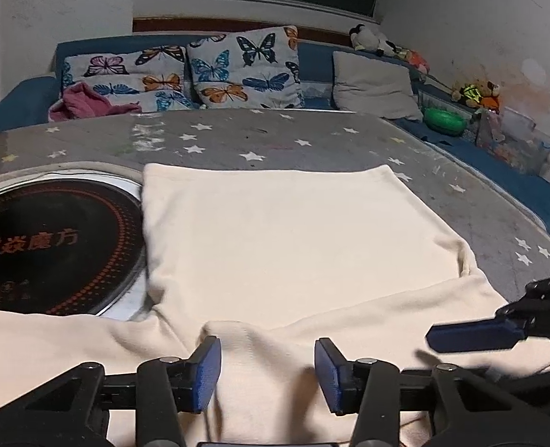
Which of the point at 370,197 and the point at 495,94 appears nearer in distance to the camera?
the point at 370,197

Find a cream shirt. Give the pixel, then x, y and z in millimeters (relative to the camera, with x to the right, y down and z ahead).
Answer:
[289, 250], at (11, 21, 277)

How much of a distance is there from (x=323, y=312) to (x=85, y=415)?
180 millimetres

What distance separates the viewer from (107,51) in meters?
1.50

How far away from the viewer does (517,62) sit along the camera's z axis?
5.602 feet

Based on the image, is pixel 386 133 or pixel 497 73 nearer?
pixel 386 133

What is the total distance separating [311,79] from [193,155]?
1813 millimetres

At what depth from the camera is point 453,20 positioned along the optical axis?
6.797 ft

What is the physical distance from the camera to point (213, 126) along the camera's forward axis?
519 mm

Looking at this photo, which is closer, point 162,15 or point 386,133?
point 386,133

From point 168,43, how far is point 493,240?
176.3cm

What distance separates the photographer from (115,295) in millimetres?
224

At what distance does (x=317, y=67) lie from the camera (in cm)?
201.9

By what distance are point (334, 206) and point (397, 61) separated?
2312 millimetres

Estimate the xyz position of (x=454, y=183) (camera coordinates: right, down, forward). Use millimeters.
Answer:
(255, -61, 473)

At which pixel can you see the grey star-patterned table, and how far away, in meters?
[266, 142], 0.482 meters

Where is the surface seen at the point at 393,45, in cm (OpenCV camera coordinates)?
(83.0, -127.7, 226.7)

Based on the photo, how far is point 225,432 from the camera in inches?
5.18

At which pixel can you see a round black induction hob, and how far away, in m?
(31,246), 0.251 m

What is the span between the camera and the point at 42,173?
0.35 metres
